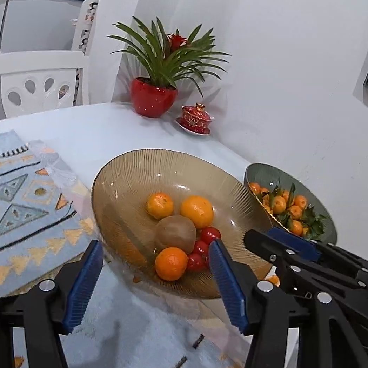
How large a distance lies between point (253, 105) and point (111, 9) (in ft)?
1.972

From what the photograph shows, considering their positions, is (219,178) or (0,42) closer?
(219,178)

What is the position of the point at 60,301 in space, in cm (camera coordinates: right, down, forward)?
(-4.4, 4.3, 6.2)

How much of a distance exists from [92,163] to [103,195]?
0.466 ft

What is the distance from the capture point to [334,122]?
501mm

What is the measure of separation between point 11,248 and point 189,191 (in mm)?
305

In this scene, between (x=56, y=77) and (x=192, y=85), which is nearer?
(x=56, y=77)

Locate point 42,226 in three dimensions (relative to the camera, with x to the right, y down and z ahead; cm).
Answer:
(-17.8, 5.4, 22.9)

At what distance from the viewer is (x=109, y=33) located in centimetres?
59.8

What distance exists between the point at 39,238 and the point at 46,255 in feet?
0.086

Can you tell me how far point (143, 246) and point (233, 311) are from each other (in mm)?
227

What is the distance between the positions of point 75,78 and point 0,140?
388 millimetres

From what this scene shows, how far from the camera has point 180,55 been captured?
565 millimetres

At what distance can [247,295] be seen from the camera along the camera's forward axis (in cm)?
7.4

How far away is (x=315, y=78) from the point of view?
0.492m

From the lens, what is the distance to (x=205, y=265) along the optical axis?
27.9 centimetres

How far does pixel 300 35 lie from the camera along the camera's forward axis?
0.461 metres

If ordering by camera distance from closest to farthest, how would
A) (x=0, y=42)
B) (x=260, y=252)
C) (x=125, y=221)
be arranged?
(x=260, y=252) < (x=125, y=221) < (x=0, y=42)

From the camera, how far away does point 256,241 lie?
0.166m

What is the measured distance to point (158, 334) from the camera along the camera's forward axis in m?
0.185

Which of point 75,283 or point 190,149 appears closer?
point 75,283

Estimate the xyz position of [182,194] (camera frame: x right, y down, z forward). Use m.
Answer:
(-0.002, 0.018, 0.391)

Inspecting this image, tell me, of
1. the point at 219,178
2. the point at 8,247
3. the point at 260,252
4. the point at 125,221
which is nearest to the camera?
the point at 260,252
